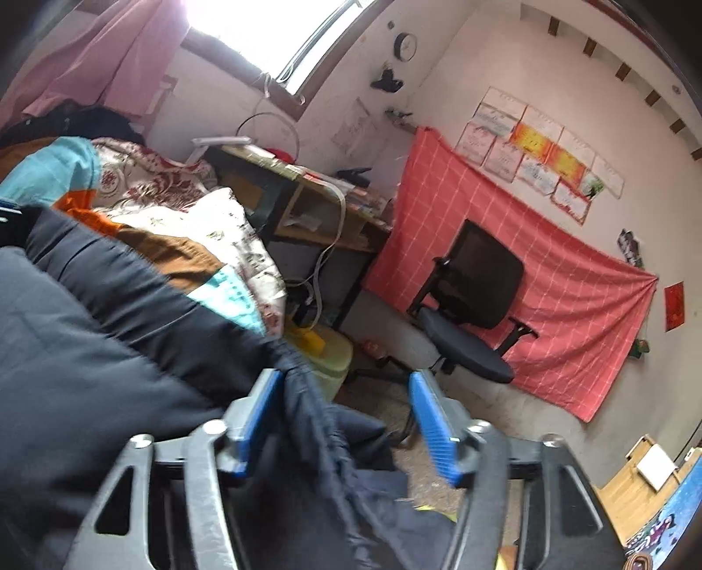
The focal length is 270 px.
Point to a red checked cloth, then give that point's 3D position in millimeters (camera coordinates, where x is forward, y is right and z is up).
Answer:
(548, 285), at (1211, 1138, 103)

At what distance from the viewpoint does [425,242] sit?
1.425 metres

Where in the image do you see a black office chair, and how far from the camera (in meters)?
(474, 307), 1.238 meters

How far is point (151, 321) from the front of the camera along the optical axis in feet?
0.456

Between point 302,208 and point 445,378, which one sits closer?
point 302,208

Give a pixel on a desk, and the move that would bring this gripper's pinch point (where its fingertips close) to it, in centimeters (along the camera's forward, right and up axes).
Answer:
(298, 205), offset (50.8, -12.2, 28.2)

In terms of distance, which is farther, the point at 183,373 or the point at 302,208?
the point at 302,208

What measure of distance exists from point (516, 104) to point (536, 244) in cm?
98.0

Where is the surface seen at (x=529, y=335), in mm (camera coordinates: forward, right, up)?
(1282, 1046, -182)

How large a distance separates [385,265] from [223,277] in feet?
4.242

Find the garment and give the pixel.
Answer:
(306,416)

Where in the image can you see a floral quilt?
(175,197)

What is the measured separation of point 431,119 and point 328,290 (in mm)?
1316

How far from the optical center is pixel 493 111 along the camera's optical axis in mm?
1204

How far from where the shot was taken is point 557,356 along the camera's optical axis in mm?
1215

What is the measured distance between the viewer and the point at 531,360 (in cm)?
128.1

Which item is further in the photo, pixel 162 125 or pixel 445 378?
pixel 445 378

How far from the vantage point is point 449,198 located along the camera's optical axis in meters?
1.341

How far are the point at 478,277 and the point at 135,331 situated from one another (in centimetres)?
134.2

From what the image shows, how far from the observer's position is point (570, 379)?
1199mm

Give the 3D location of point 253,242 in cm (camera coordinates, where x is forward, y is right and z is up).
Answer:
(46.7, -17.2, 11.2)

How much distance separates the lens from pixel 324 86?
82.7 cm
